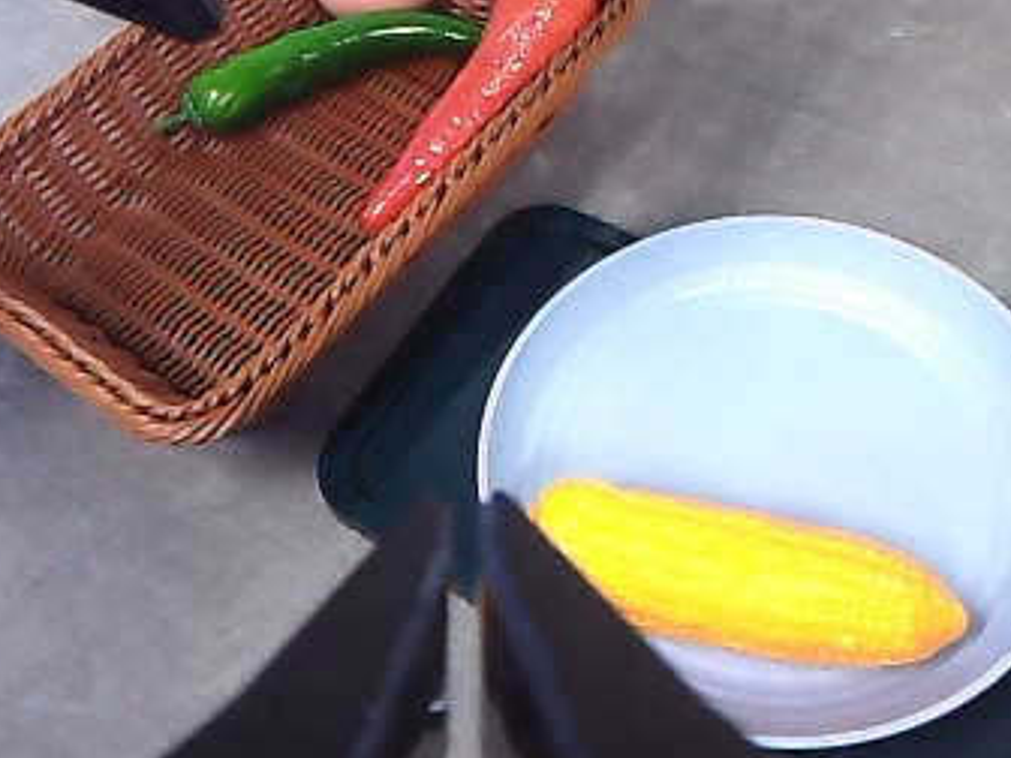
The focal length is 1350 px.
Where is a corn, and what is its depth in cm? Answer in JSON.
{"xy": [705, 573], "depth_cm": 41.8}
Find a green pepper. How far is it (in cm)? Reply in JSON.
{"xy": [230, 94], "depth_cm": 59.9}
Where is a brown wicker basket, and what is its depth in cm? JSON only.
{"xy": [176, 272], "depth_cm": 57.9}
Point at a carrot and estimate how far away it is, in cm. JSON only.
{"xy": [543, 4], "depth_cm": 56.0}
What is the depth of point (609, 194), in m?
0.585
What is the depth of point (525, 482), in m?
0.479
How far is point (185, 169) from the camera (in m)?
0.618
